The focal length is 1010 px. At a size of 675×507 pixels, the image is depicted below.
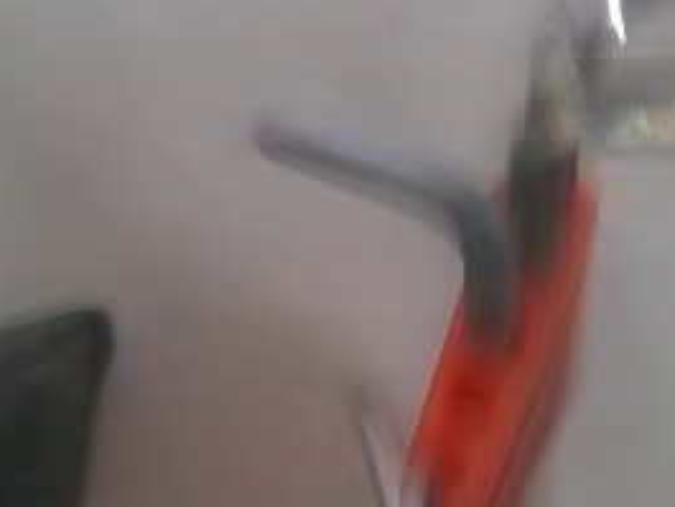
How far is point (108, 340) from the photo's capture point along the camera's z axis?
97 millimetres

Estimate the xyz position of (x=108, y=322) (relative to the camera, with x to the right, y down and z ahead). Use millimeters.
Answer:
(-22, 7, 98)

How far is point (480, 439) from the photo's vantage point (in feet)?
0.302

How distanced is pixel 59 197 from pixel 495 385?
52 millimetres

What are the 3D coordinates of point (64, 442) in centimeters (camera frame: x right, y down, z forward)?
(-2.3, 1.6, 8.5)

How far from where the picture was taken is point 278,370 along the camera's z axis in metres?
0.113

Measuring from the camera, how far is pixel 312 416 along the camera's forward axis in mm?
112

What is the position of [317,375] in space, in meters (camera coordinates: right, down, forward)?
(-0.002, 0.014, 0.115)

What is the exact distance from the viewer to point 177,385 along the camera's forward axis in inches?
4.23

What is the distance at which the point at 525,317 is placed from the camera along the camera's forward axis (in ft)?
0.325

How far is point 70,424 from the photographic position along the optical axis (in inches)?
3.39

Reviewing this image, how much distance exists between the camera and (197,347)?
110 millimetres

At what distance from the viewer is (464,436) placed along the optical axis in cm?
9.2
